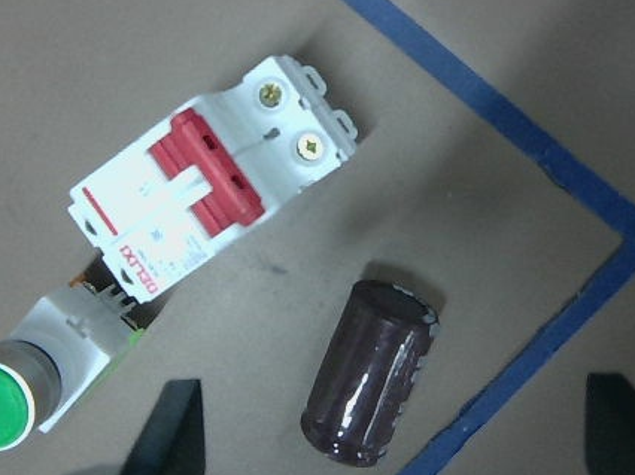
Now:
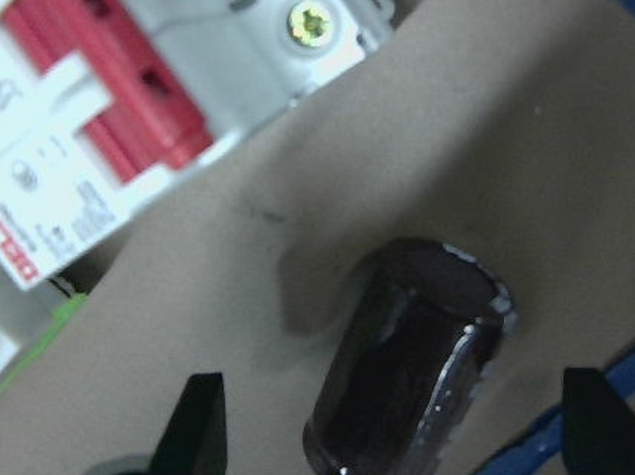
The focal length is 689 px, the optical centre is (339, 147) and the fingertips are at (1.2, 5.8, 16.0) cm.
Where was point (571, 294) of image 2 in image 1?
[477, 316]
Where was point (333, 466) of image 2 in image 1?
[325, 435]
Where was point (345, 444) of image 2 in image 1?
[332, 416]
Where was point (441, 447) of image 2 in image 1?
[395, 417]
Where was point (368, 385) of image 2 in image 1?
[346, 374]
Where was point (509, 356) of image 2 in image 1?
[438, 361]
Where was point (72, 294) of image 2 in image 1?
[136, 328]
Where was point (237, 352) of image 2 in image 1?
[251, 367]
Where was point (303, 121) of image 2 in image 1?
[301, 205]
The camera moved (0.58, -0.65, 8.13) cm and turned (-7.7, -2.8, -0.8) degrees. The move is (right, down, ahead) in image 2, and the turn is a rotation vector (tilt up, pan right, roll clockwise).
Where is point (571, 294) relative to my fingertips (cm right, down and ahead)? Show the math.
Same point in image 1: (477, 316)
Lens distortion: small
Corrected for the turn = (477, 316) rotated by (7.7, 2.8, 0.8) degrees = (507, 224)
Disparity in y = 224 − 294 = -70 px
Pixels from centre = 224 − 147 = 77 px
Depth = (focal length × move down − pixels from centre × move ahead) ÷ disparity = (689 × (-0.65) − 77 × 8.13) ÷ (-70) = (-447.85 − 626.01) ÷ (-70) = -1073.86 ÷ (-70) = 15.3 cm
Right of the camera = (x − centre x) × depth ÷ focal length = (571 − 339) × 15.3 ÷ 689 = 5.2 cm
Down from the camera = (y − centre y) × depth ÷ focal length = (294 − 147) × 15.3 ÷ 689 = 3.3 cm
From the fingertips = (right, down, depth) − fingertips = (5.2, 3.3, 15.3) − (1.2, 5.8, 16.0) = (4.0, -2.5, -0.7) cm
Would the fingertips close on that exact spot? no
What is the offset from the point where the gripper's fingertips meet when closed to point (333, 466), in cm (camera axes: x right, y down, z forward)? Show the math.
Same point in image 1: (325, 435)
Lens distortion: small
Corrected for the turn = (325, 435) rotated by (7.7, 2.8, 0.8) degrees = (355, 331)
Disparity in y = 331 − 466 = -135 px
Pixels from centre = 331 − 147 = 184 px
Depth = (focal length × move down − pixels from centre × move ahead) ÷ disparity = (689 × (-0.65) − 184 × 8.13) ÷ (-135) = (-447.85 − 1495.92) ÷ (-135) = -1943.77 ÷ (-135) = 14.4 cm
Right of the camera = (x − centre x) × depth ÷ focal length = (333 − 339) × 14.4 ÷ 689 = -0.1 cm
Down from the camera = (y − centre y) × depth ÷ focal length = (466 − 147) × 14.4 ÷ 689 = 6.7 cm
From the fingertips = (right, down, depth) − fingertips = (-0.1, 6.7, 14.4) − (1.2, 5.8, 16.0) = (-1.3, 0.9, -1.6) cm
Would the fingertips close on that exact spot? yes
